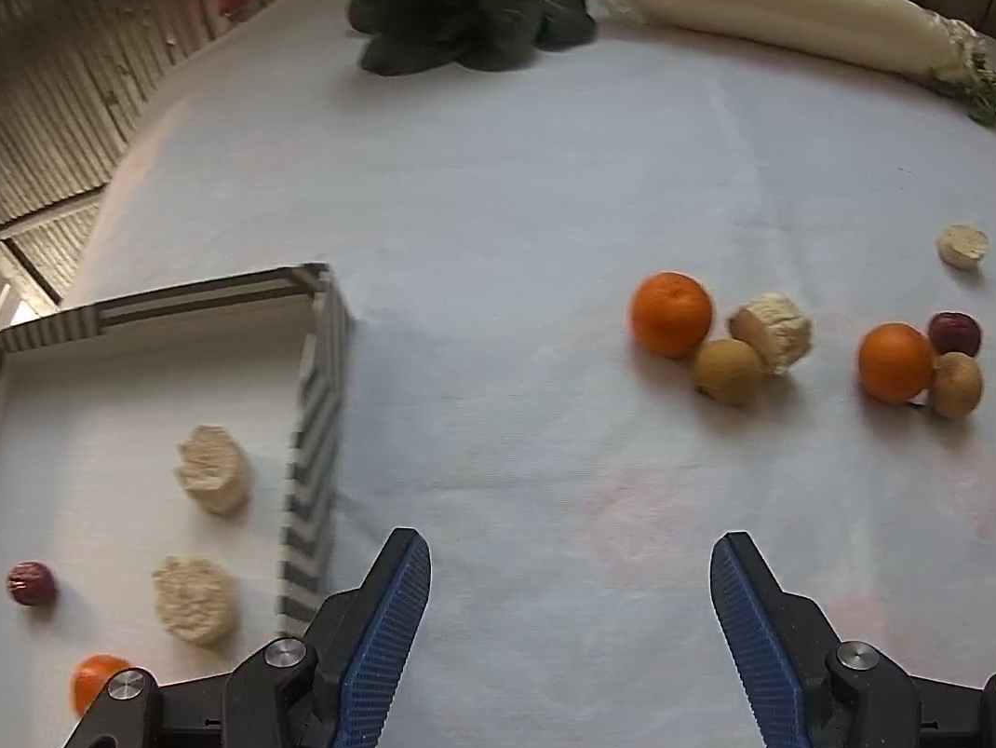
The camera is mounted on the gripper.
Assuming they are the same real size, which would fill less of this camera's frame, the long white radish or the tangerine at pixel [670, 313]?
the long white radish
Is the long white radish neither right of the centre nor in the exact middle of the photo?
no
